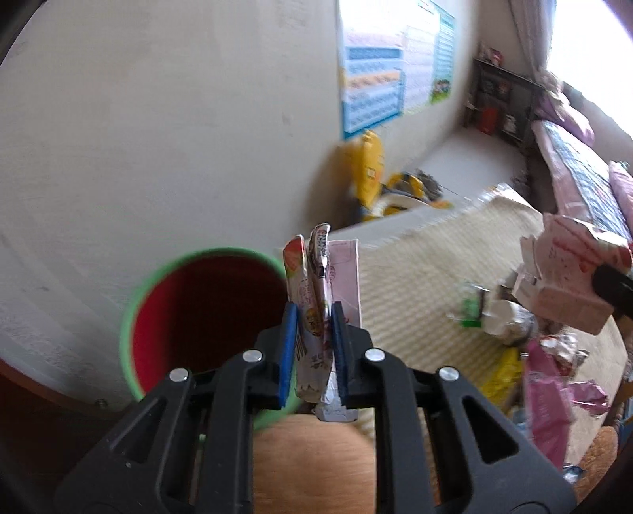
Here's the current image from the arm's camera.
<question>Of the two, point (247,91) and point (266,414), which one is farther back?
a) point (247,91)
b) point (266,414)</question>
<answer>a</answer>
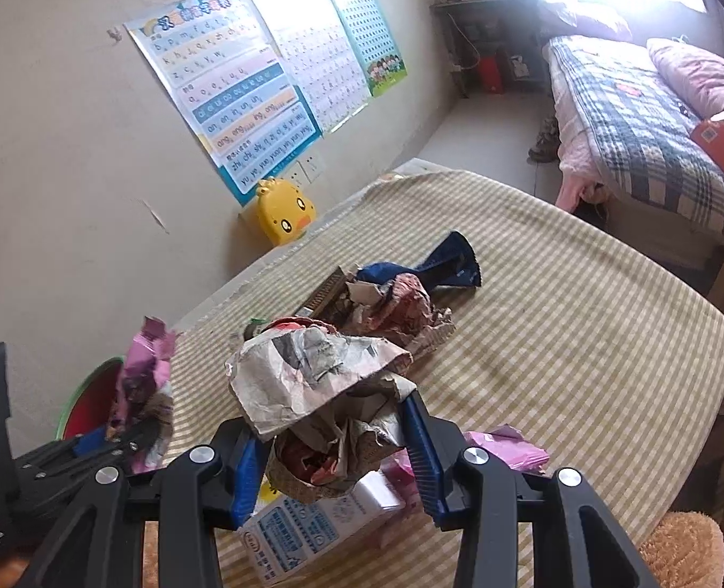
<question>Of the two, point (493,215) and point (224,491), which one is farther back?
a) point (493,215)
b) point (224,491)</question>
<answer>a</answer>
